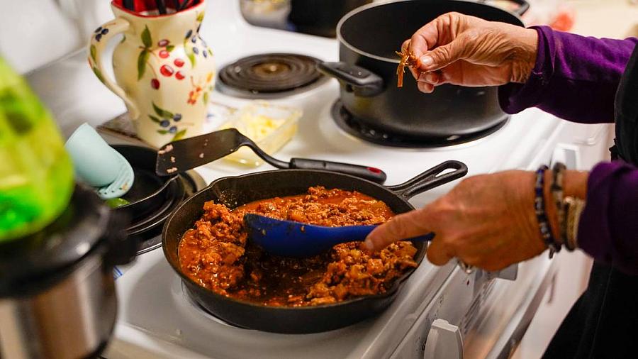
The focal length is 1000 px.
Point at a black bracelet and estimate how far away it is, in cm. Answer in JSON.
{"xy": [542, 212], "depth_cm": 89.0}
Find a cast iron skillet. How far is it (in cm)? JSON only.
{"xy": [295, 186], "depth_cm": 112.6}
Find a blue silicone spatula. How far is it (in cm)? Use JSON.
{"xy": [303, 236], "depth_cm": 100.0}
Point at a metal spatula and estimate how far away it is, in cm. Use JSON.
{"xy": [232, 143], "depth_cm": 119.2}
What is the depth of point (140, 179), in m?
1.184
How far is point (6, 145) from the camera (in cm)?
68.4
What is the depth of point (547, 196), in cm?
89.1
